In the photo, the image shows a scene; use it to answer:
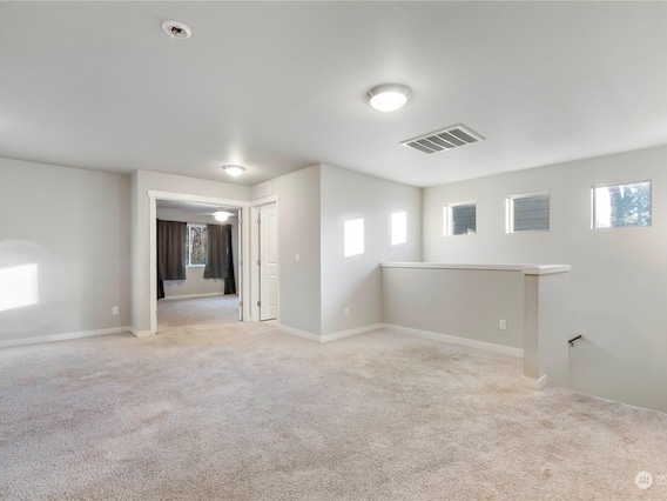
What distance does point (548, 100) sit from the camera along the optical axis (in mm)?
2819

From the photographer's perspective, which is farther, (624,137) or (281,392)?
(624,137)

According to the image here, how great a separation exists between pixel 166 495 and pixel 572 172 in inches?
221

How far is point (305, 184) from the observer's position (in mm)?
5036

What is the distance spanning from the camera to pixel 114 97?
9.29 feet

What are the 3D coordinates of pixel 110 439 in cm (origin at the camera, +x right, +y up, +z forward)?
(-144, -122, 226)

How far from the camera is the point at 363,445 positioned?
2.10 metres

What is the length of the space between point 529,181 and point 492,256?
1.30m

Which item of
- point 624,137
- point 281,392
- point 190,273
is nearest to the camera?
point 281,392

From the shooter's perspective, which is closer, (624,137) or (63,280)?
(624,137)

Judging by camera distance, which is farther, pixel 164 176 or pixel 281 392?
pixel 164 176

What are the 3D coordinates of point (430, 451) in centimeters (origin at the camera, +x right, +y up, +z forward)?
(58, -120, 202)

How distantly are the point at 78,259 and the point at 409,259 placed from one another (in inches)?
207

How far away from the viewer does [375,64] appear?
231 centimetres

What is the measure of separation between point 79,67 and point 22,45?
292 millimetres

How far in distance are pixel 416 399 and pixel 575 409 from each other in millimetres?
1177

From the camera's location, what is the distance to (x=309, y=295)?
4931 mm

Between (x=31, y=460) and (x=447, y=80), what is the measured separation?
3645 millimetres

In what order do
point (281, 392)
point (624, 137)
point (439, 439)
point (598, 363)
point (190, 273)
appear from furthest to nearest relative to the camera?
point (190, 273) → point (598, 363) → point (624, 137) → point (281, 392) → point (439, 439)

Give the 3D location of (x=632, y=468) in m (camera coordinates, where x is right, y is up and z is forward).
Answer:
(1.63, -1.19, 1.79)

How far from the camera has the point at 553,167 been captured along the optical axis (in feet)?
15.9

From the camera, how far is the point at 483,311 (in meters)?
4.25

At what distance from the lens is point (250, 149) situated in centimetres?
418
